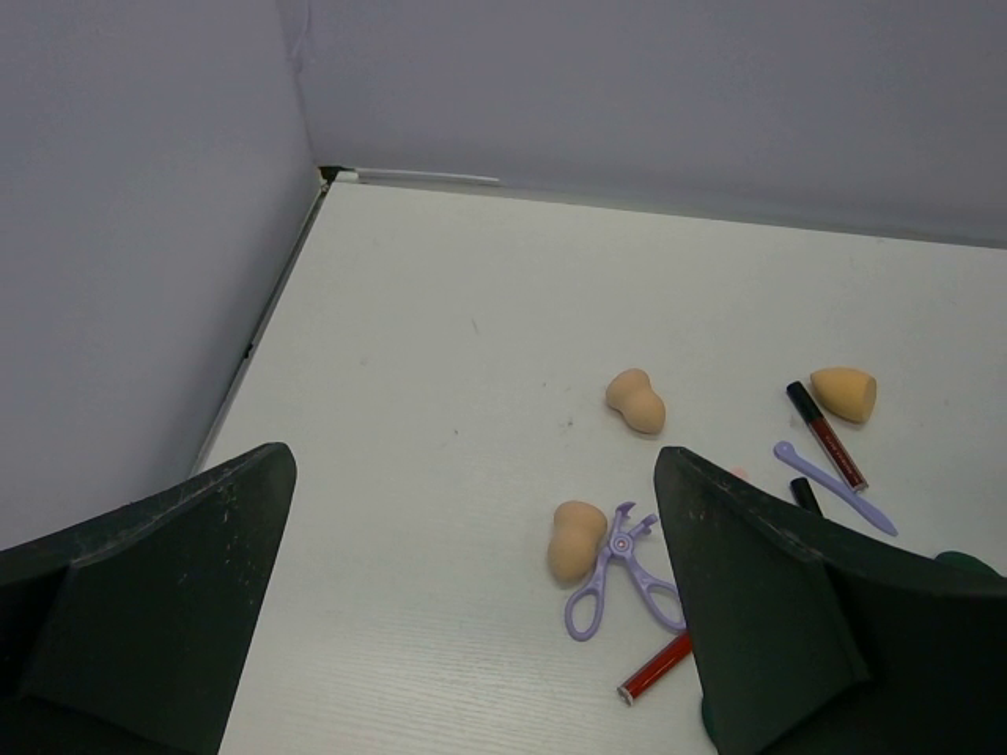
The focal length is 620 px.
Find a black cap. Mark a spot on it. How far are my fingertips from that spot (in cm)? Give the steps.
Where the fingertips would meet: pixel (472, 459), depth ≈ 14.9 cm
Black cap: pixel (803, 400), depth ≈ 51.4 cm
Ahead = object depth - fingertip depth = 51.4 - 14.9 = 36.5 cm
Right of the fingertips ≈ 26.4 cm
Down from the fingertips ≈ -0.8 cm
Straight-line distance = sqrt(ahead^2 + right^2 + down^2) = sqrt(36.5^2 + 26.4^2 + (-0.8)^2) = 45.1 cm
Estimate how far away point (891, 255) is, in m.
0.624
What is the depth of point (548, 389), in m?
0.528
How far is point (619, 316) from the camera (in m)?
0.576
